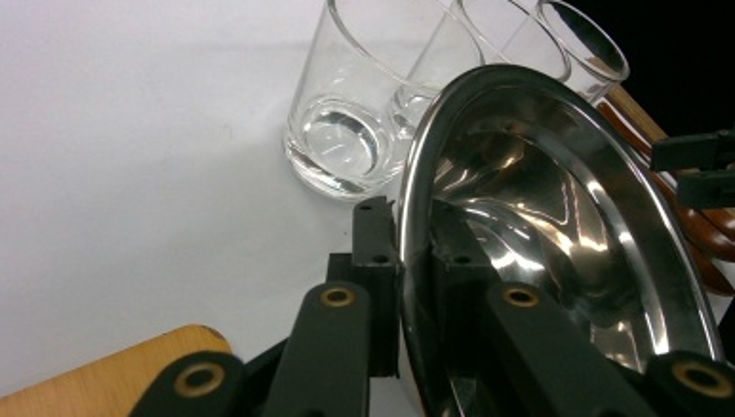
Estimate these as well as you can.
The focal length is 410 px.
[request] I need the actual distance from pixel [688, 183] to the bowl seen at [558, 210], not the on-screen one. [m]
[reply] I'd say 0.168 m.
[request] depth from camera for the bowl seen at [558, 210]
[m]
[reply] About 0.151 m from the camera.
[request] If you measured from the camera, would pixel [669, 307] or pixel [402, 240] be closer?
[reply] Pixel [402, 240], I think.
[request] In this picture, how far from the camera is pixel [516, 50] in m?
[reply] 0.255 m or so.
